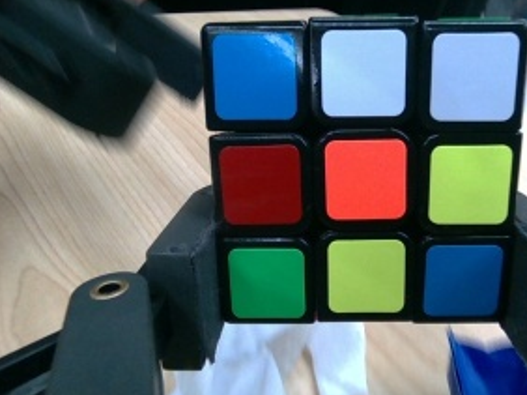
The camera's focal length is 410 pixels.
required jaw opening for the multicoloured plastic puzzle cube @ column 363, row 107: 57 millimetres
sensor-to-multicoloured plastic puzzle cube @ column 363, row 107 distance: 73 millimetres
